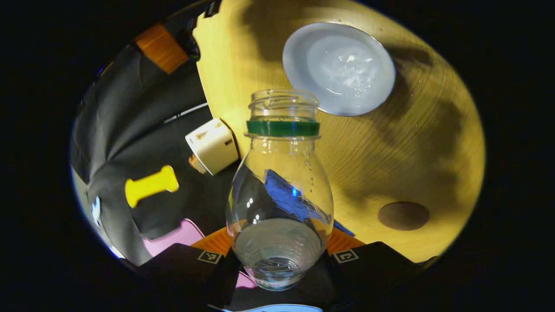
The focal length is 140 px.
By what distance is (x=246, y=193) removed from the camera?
0.076m

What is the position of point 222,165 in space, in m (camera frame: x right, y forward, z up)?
(-0.246, 0.557, -0.032)

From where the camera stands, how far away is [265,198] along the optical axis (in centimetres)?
7.3

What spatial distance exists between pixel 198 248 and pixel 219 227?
402mm

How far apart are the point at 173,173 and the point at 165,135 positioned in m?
0.308

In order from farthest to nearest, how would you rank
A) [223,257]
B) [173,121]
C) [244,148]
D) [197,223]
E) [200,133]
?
[173,121] > [244,148] > [200,133] > [197,223] > [223,257]

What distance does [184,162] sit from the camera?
0.557 metres

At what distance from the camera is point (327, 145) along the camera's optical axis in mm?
212

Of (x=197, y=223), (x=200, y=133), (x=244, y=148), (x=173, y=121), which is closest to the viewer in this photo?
(x=197, y=223)

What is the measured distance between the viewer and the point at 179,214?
378 millimetres

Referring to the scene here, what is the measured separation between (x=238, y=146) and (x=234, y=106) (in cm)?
24.6

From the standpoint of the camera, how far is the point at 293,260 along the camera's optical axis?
0.064 m

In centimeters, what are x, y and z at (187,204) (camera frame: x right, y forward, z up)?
(-35.3, 41.8, -19.6)

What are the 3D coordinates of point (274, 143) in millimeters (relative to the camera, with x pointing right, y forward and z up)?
(-3, 76, 9)

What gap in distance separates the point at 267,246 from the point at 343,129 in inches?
6.71

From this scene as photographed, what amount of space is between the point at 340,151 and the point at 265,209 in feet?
0.542

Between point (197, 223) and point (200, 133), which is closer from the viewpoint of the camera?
point (197, 223)

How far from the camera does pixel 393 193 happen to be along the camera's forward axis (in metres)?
0.149

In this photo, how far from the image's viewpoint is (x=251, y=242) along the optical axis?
6.9cm

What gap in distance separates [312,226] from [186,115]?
94.5 cm

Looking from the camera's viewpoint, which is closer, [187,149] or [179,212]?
[179,212]

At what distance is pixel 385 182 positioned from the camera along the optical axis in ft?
0.507

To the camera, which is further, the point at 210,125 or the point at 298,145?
the point at 210,125
